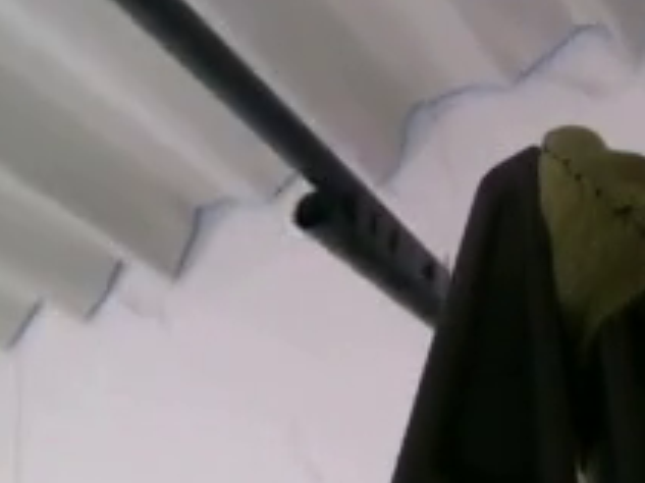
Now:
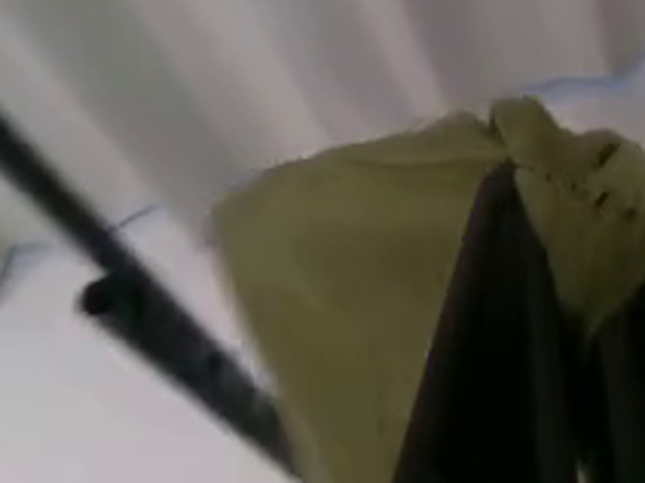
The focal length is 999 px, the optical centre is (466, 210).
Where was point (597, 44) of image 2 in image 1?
out of view
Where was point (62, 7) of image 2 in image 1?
out of view
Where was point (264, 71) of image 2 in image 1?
out of view
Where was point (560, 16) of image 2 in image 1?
out of view
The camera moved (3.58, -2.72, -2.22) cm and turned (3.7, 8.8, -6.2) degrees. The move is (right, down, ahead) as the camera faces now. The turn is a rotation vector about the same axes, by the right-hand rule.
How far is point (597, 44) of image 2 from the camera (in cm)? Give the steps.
Same point in image 1: out of view, so can't triangulate
Depth ≈ 143.3 cm
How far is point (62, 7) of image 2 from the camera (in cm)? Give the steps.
Same point in image 1: out of view, so can't triangulate
Depth ≈ 115.6 cm
